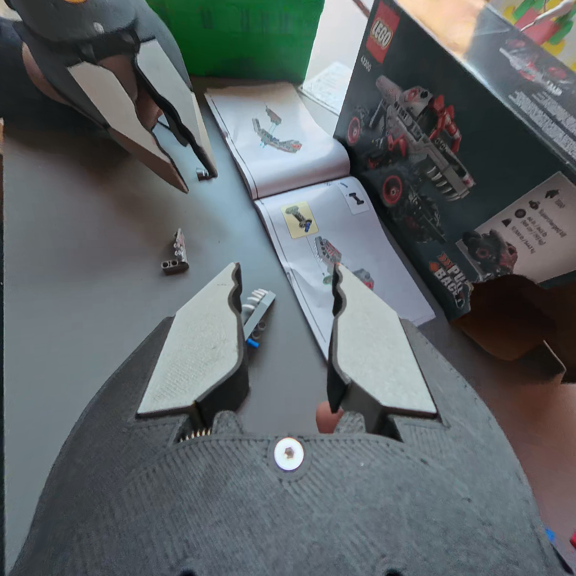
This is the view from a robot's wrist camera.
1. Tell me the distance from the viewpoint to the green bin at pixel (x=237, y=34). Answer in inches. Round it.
12 in
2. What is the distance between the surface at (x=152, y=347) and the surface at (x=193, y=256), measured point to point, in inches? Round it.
7 in
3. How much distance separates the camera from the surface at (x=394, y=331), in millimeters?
87 mm
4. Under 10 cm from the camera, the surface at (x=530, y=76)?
no
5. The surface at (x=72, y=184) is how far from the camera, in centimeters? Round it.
25 cm
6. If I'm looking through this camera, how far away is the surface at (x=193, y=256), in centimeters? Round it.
24 cm
